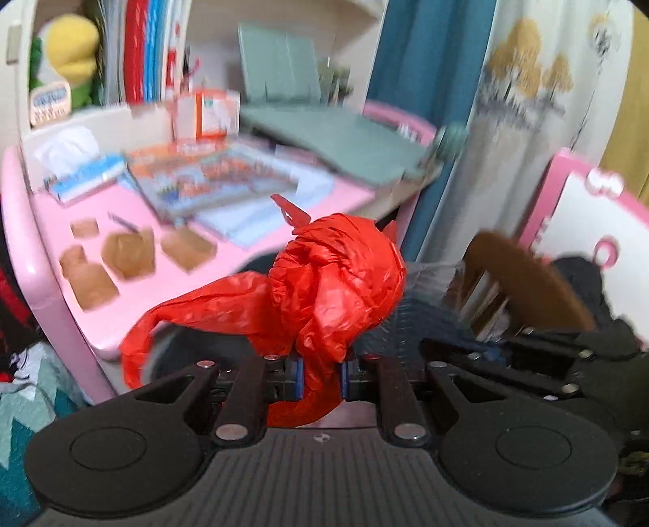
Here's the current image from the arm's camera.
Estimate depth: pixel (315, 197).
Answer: I'd say 40.2 cm.
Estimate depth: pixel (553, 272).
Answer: I'd say 31.0 cm.
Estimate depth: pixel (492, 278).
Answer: I'd say 40.5 cm.
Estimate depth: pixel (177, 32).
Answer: I'd say 35.8 cm.
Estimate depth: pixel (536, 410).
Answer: I'd say 5.4 cm.
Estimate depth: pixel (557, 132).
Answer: I'd say 73.7 cm.
